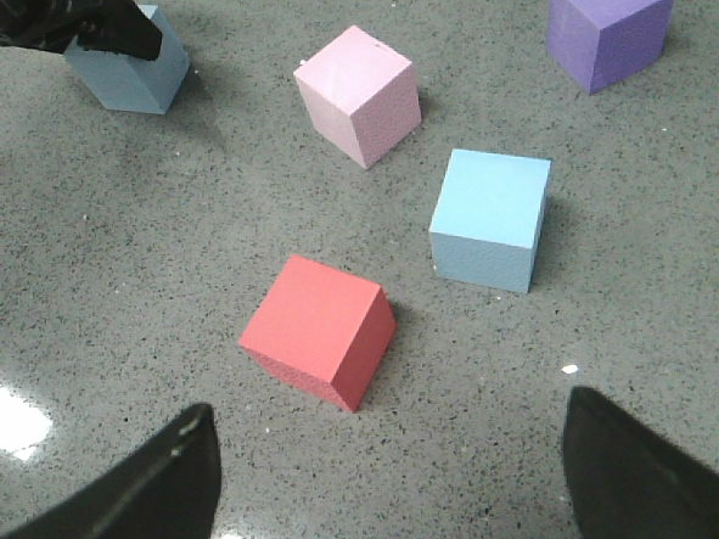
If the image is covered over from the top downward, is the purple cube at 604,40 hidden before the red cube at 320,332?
yes
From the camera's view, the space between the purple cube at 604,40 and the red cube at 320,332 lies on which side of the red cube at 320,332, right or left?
right
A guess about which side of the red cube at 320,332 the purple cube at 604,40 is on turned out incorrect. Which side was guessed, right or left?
left
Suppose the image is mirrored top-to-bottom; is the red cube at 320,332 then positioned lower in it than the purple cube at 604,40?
no
